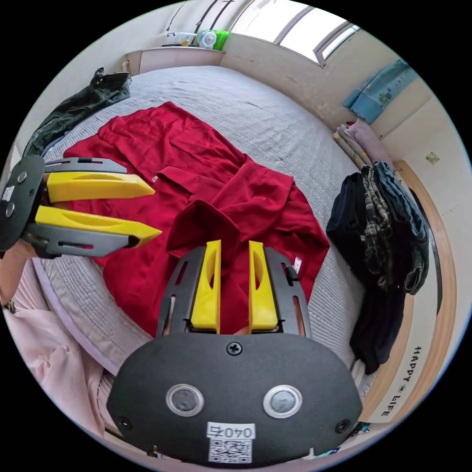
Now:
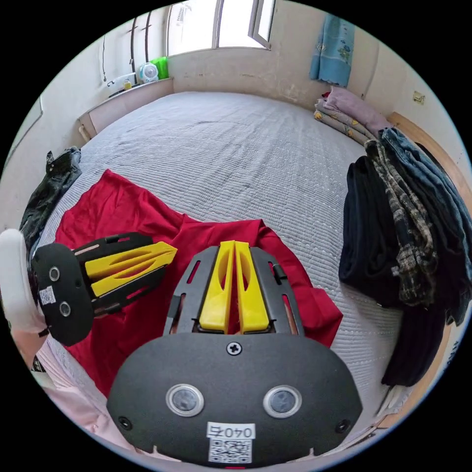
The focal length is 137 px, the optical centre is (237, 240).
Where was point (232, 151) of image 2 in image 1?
[273, 134]
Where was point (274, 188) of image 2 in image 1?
[296, 167]
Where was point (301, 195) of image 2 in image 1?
[311, 179]
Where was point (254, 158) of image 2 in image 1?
[286, 146]
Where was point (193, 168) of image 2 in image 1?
[247, 133]
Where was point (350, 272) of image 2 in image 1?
[334, 228]
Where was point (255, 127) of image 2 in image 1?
[288, 125]
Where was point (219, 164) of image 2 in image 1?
[264, 138]
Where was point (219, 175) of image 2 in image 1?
[264, 144]
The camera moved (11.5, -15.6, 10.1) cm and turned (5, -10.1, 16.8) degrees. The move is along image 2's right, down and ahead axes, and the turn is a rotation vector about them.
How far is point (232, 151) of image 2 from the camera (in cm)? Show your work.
Same point in image 1: (273, 134)
Lens distortion: too large to triangulate
Estimated depth ~ 36.8 cm
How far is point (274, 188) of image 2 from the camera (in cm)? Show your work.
Same point in image 1: (296, 167)
Lens distortion: too large to triangulate
Estimated depth ~ 30.8 cm
